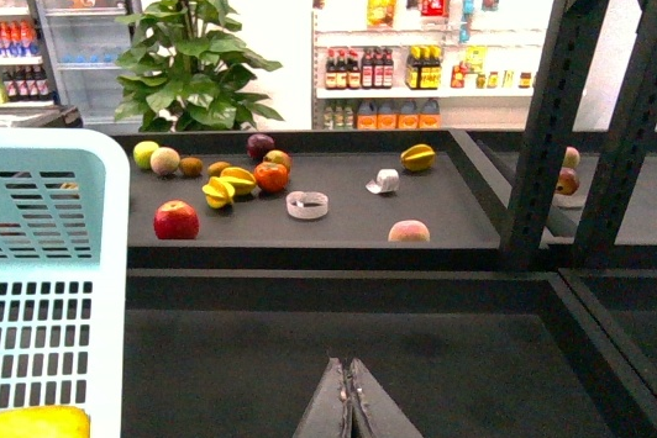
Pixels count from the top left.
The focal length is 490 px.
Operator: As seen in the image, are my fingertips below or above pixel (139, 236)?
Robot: below
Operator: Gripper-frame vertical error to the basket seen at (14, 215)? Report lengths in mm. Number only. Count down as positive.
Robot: 106
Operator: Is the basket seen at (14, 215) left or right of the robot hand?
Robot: left
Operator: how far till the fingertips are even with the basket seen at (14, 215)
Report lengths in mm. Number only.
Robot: 306
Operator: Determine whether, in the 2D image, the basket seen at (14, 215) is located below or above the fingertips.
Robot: above
